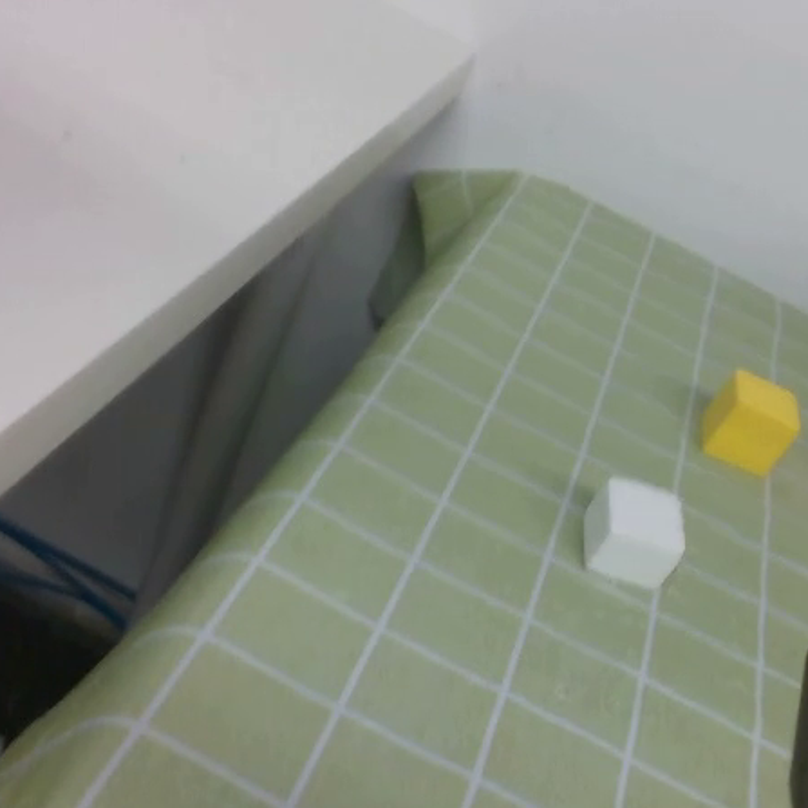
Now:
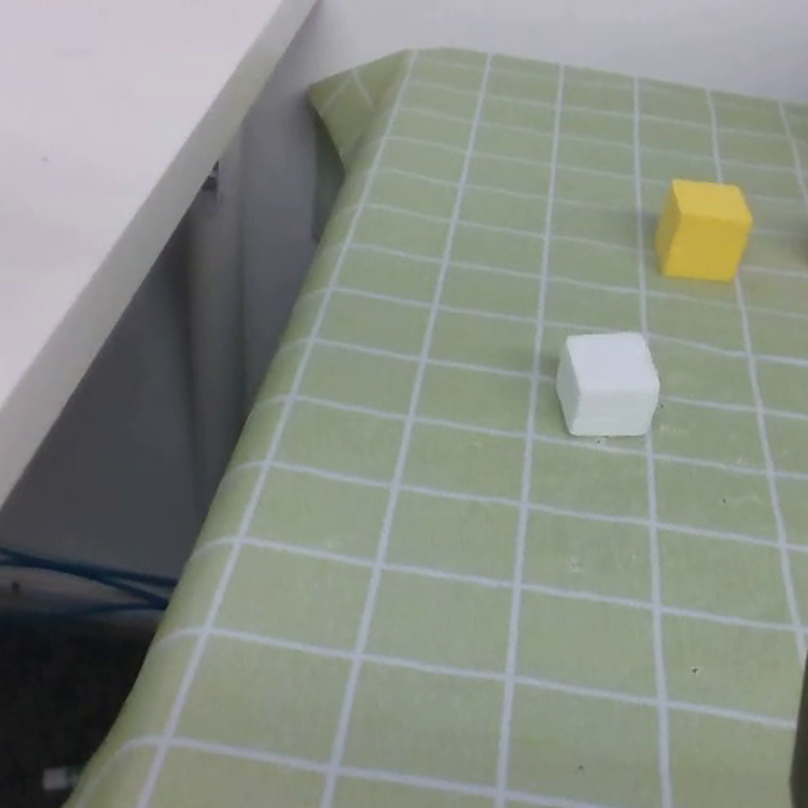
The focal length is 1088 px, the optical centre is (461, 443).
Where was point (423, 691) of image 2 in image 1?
[392, 763]
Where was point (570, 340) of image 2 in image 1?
[612, 481]
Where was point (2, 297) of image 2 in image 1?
[113, 264]
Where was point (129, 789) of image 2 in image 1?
[90, 763]
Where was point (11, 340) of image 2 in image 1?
[111, 306]
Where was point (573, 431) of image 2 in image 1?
[590, 565]
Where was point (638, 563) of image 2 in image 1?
[620, 709]
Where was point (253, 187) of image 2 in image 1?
[331, 244]
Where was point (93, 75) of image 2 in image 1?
[245, 96]
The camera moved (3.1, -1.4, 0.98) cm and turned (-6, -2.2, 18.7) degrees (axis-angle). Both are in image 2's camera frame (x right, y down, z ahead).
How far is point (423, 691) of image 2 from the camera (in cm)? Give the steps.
Match in image 1: (392, 763)
Lens distortion: small
With the camera's turn undone = (392, 763) rotated by (6, 2.2, -18.7) degrees = (520, 643)
Parallax in x = 520 − 423 = 97 px
Pixels from centre = 520 − 461 = 59 px
Depth = (focal length × move right − pixels from centre × move ahead) / parallax = (1088 × 3.1 − 59 × 0.98) / 97 = (3372.8 − 57.82) / 97 = 3314.98 / 97 = 34.2 cm
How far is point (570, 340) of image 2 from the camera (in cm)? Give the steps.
Match in image 1: (612, 481)
Lens distortion: small
With the camera's turn undone = (612, 481) rotated by (6, 2.2, -18.7) degrees = (641, 311)
Parallax in x = 641 − 570 = 71 px
Pixels from centre = 641 − 461 = 180 px
Depth = (focal length × move right − pixels from centre × move ahead) / parallax = (1088 × 3.1 − 180 × 0.98) / 71 = (3372.8 − 176.4) / 71 = 3196.4 / 71 = 45.0 cm
